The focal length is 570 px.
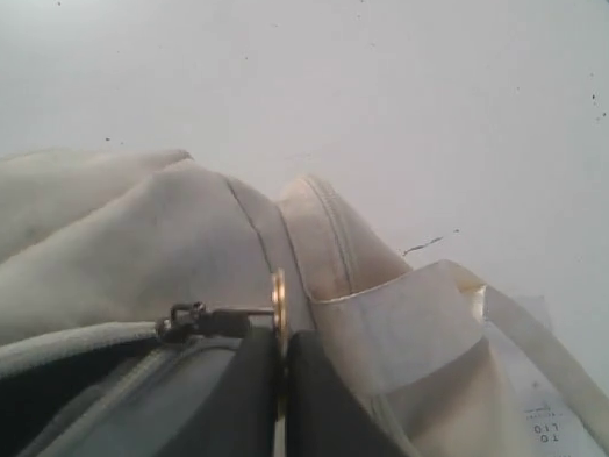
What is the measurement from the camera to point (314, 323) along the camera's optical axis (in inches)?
9.53

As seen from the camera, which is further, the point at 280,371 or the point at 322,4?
the point at 322,4

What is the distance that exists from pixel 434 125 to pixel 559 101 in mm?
97

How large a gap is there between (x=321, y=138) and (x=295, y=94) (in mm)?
43

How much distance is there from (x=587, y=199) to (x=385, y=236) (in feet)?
0.453

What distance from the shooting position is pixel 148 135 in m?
0.395

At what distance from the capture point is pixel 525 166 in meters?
0.402

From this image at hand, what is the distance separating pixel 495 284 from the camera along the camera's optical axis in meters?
0.363

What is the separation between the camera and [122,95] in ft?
1.338

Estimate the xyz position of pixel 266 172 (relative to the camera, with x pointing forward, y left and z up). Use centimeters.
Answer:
(38.9, 2.6, 3.8)

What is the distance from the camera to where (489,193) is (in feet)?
1.285

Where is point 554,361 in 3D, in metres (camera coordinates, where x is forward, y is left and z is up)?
(0.344, -0.146, -0.077)

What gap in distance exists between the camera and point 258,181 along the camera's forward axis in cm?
38.5

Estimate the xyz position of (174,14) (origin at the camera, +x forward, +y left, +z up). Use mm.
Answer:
(445, 102, 168)

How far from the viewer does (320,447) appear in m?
0.076

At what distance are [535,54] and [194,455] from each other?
457 millimetres

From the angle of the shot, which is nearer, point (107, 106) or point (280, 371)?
point (280, 371)

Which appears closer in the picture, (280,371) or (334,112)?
(280,371)

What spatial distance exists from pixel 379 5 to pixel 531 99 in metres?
0.141

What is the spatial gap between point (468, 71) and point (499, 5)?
0.080 metres

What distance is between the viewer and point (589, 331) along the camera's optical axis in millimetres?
347
